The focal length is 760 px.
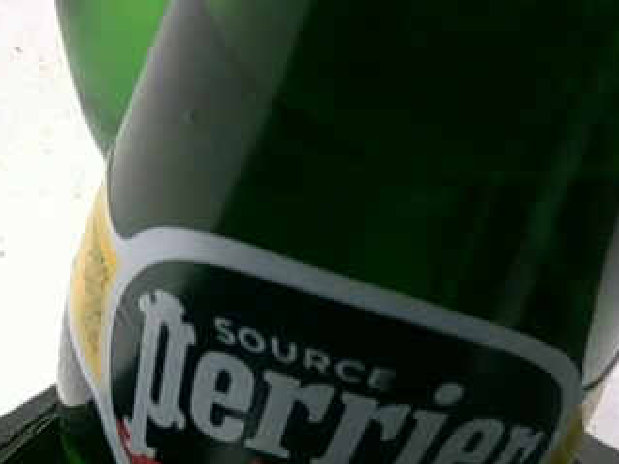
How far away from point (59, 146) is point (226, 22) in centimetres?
15.3

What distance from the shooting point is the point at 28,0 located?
0.758 ft

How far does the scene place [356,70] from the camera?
0.062 metres

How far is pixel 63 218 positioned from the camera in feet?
0.646

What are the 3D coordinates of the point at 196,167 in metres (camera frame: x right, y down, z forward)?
(-0.010, -0.006, 0.070)

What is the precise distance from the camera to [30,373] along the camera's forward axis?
0.176 meters

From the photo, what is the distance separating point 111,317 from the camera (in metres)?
0.079

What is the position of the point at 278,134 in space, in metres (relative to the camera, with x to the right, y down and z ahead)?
(-0.003, -0.008, 0.065)

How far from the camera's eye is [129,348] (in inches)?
3.05

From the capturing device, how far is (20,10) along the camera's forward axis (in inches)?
9.01

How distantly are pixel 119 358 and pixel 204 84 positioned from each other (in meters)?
0.030

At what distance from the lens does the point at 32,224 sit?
195mm

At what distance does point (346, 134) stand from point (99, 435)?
4.7 cm

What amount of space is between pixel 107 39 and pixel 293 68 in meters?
0.082

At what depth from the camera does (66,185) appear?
20.2 cm

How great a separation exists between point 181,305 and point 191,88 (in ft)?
0.066

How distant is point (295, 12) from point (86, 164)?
0.507 feet

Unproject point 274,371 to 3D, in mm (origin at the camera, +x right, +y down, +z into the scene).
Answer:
(-3, 13, 69)
